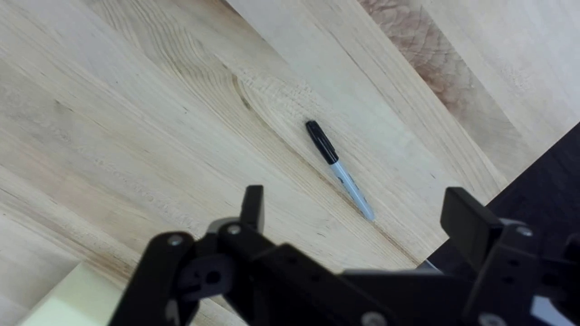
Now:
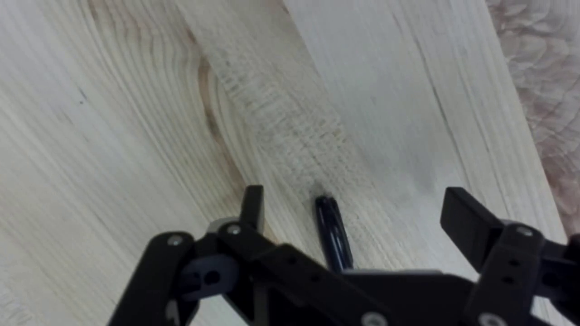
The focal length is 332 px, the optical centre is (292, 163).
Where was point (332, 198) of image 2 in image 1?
[314, 121]
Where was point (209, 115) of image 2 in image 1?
[243, 100]
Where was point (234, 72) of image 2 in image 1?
[249, 76]
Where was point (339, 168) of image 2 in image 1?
[312, 105]
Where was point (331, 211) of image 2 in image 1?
[315, 127]
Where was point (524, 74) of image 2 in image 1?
[390, 29]
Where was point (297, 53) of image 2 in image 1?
[275, 57]
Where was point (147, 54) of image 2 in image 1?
[207, 81]
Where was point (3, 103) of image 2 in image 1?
[153, 123]
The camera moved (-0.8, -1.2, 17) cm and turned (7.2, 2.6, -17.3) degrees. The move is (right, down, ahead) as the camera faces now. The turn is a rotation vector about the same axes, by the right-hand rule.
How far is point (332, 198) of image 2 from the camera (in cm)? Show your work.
In image 1: (314, 121)
Lens distortion: small
Corrected for the turn = (314, 121) rotated by (-7.2, -2.6, 17.3) degrees = (304, 168)
Shift in y = 168 - 198 = -30 px
Pixels from centre = 168 - 163 = 5 px
Depth = (focal length × move down - pixels from centre × move ahead) / shift = (332 × (-1.2) - 5 × 17) / (-30) = (-398.4 - 85) / (-30) = -483.4 / (-30) = 16.1 cm
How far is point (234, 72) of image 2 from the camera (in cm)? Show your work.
In image 1: (249, 76)
Lens distortion: small
Corrected for the turn = (249, 76) rotated by (-7.2, -2.6, 17.3) degrees = (256, 108)
Shift in y = 108 - 72 = 36 px
Pixels from centre = 108 - 163 = -55 px
Depth = (focal length × move down - pixels from centre × move ahead) / shift = (332 × (-1.2) - (-55) × 17) / 36 = (-398.4 - (-935)) / 36 = 536.6 / 36 = 14.9 cm
